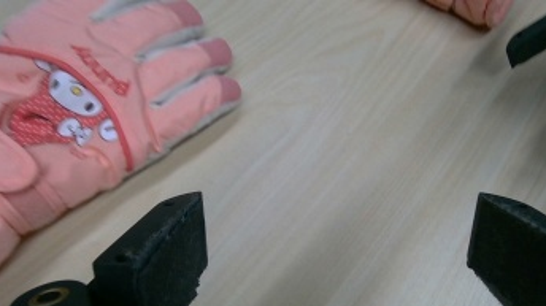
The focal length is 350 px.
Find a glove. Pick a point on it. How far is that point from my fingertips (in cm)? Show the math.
Where the fingertips would meet: pixel (337, 213), depth ≈ 11.4 cm
Glove: pixel (57, 111), depth ≈ 16.9 cm
Ahead = object depth - fingertip depth = 16.9 - 11.4 = 5.5 cm
Right of the fingertips ≈ -13.4 cm
Down from the fingertips ≈ -4.7 cm
Distance = sqrt(ahead^2 + right^2 + down^2) = sqrt(5.5^2 + (-13.4)^2 + (-4.7)^2) = 15.2 cm
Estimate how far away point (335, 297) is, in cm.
17.6
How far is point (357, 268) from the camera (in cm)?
18.4
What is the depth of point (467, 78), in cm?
26.3
